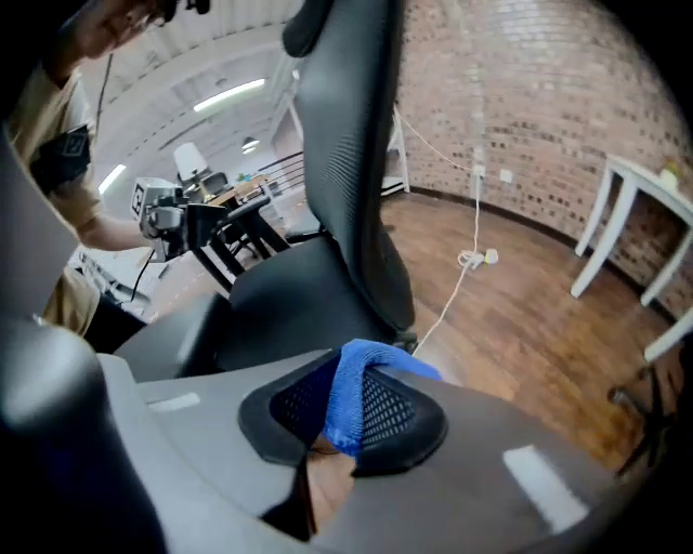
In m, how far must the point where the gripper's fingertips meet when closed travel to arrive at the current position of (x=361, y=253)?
0.105

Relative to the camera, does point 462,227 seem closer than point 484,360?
No

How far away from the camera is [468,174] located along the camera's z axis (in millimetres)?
1159

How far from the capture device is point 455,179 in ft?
4.251

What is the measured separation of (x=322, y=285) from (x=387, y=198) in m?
1.855

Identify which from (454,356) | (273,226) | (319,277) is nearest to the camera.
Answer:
(319,277)

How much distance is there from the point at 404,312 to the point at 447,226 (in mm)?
1247

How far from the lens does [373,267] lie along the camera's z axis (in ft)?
0.656

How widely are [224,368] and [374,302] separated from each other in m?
0.396

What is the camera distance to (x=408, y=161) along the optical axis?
5.373ft

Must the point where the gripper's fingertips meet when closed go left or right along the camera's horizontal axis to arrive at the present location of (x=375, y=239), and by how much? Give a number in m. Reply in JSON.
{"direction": "right", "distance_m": 0.039}

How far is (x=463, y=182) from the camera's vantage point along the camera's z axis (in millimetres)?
1237

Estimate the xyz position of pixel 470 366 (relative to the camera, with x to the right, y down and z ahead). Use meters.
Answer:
(0.486, 0.373, 0.505)

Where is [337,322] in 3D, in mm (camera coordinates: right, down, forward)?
(-21, 104, 324)

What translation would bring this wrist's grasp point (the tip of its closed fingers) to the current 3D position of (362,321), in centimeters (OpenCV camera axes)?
(3.6, 4.4, 20.4)

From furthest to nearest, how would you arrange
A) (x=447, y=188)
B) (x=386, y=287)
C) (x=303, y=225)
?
(x=447, y=188) > (x=303, y=225) > (x=386, y=287)

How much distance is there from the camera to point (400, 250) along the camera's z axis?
1132 millimetres

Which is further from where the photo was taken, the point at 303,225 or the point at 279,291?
the point at 303,225

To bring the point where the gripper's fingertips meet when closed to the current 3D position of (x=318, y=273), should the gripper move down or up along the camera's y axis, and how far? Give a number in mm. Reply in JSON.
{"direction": "up", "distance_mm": 50}

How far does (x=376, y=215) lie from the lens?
16.9 cm

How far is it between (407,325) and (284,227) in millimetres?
2289

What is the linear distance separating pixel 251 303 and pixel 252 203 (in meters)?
0.331

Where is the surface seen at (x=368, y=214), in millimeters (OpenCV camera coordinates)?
(21, -57, 157)

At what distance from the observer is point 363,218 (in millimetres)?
158

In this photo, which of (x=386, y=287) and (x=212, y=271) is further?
(x=212, y=271)

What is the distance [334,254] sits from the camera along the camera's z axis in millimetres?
506

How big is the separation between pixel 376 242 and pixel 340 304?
0.663 ft
